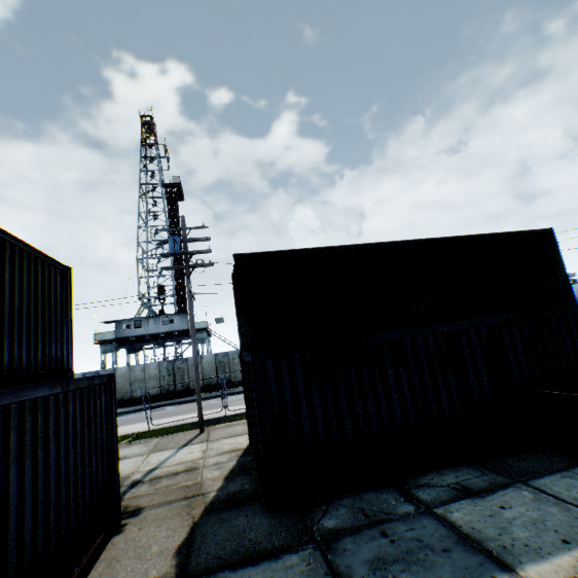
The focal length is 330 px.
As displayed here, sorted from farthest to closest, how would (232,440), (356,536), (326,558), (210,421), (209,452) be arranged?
1. (210,421)
2. (232,440)
3. (209,452)
4. (356,536)
5. (326,558)

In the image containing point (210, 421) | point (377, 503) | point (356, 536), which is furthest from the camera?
point (210, 421)

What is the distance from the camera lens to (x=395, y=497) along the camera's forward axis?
6.20 meters

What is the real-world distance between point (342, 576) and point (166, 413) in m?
20.8

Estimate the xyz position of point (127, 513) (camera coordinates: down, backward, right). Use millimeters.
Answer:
(4898, -7249, -3518)

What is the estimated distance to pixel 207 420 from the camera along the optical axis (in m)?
17.1

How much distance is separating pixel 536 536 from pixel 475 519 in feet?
2.58

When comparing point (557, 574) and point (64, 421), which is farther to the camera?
point (64, 421)

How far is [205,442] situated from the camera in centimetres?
1235

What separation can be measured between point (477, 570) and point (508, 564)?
15.7 inches

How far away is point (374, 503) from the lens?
6.09m

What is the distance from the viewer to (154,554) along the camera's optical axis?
5.51 metres

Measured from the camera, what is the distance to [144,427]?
688 inches

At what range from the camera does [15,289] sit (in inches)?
260

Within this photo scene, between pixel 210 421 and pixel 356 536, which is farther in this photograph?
pixel 210 421

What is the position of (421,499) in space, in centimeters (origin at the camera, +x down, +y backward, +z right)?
(380, -598, 237)

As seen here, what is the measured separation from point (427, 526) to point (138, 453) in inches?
425

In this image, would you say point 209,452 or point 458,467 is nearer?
point 458,467

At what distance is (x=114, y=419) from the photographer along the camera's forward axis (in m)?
7.10

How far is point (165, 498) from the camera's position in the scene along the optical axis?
7.77 m

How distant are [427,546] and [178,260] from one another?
1564 inches

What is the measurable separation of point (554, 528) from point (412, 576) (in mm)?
2245

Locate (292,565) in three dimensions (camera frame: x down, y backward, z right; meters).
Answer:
(3.92, -4.73, 0.05)
